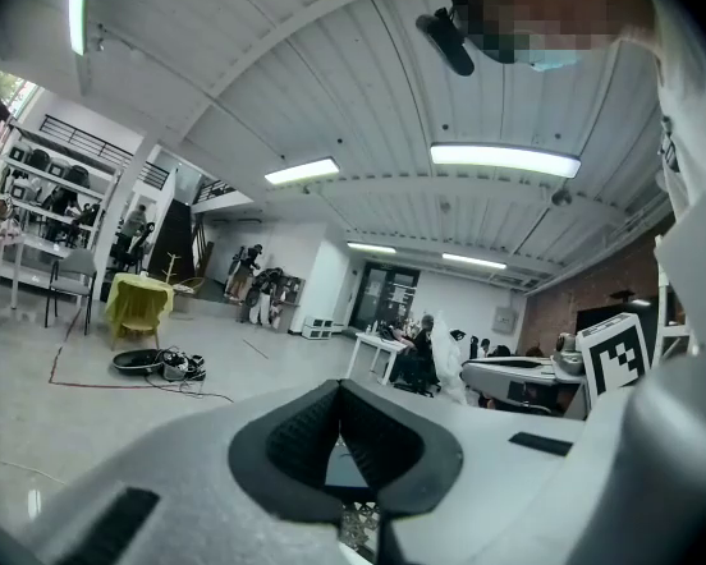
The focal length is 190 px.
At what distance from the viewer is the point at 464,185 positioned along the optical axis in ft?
6.701

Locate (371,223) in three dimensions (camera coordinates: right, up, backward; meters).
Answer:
(0.414, 1.300, -4.129)

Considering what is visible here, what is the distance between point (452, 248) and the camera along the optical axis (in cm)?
385.8

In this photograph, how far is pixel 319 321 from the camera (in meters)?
4.548

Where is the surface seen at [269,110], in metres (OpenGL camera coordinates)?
(-0.905, 1.971, -1.643)

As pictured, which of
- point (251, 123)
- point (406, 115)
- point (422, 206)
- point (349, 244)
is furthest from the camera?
point (349, 244)

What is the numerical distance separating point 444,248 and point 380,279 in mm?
2009

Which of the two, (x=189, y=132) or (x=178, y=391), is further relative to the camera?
(x=189, y=132)

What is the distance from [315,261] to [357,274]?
1.614 meters

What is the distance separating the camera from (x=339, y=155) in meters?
2.281

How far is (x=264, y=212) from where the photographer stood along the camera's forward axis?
4.898 metres

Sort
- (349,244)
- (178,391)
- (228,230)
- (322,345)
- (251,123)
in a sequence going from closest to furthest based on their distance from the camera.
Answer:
1. (178,391)
2. (251,123)
3. (322,345)
4. (349,244)
5. (228,230)

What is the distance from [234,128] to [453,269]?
17.824 feet

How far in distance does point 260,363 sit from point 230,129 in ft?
10.720

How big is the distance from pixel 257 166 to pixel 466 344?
19.966ft

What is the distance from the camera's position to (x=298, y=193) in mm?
3310

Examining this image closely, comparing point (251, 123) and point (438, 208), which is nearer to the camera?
point (251, 123)

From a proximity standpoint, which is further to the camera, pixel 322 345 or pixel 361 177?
pixel 322 345

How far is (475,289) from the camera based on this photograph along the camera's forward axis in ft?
15.645

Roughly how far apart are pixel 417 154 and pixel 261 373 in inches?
123.62

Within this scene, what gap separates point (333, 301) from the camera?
5.213 metres

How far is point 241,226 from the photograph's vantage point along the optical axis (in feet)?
18.369

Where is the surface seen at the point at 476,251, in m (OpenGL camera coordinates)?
(2.536, 0.644, -3.632)
